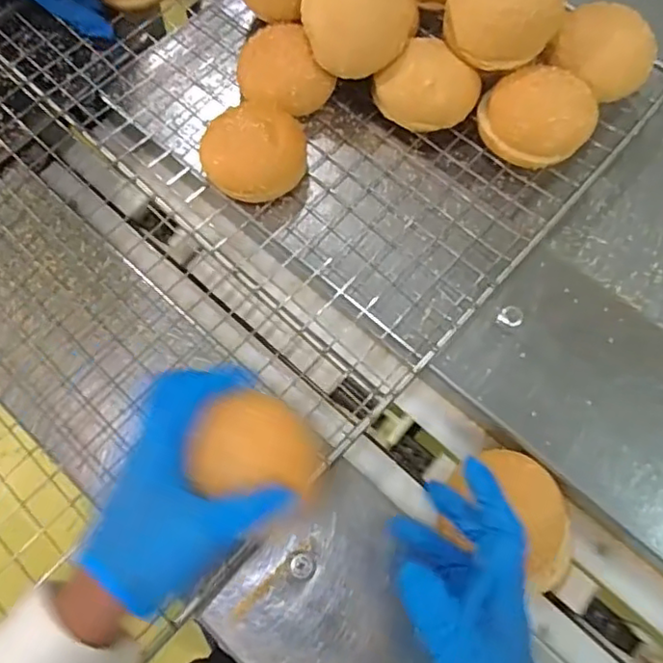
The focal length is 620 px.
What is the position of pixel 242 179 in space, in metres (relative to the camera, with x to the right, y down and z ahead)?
(-0.076, -0.128, 0.507)

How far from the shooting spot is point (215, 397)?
14.49 inches

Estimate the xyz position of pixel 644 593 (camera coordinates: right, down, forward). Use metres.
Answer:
(0.236, 0.197, 0.499)

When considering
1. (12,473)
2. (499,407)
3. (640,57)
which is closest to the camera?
(12,473)

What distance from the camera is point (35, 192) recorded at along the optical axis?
53.5 cm

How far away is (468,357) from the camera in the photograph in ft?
1.69

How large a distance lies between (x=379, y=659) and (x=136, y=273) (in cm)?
35.0

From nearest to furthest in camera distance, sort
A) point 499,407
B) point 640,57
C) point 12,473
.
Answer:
point 12,473
point 499,407
point 640,57

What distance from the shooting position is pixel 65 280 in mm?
515

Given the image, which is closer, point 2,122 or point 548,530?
point 548,530

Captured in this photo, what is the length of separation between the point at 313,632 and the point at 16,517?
22.8 cm

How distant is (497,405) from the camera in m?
0.51

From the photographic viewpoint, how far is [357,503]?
0.47 metres

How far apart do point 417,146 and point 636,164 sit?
22.3 cm

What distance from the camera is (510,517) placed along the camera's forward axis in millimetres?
377

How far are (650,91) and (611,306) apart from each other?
0.763 ft

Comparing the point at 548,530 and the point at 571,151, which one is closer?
the point at 548,530

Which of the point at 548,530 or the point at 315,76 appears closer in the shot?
the point at 548,530

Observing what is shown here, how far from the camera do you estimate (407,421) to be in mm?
515

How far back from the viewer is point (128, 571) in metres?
0.33

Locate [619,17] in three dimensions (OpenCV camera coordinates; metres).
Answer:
(0.256, -0.282, 0.555)

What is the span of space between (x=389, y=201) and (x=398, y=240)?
40 mm

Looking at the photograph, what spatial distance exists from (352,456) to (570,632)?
0.21 m
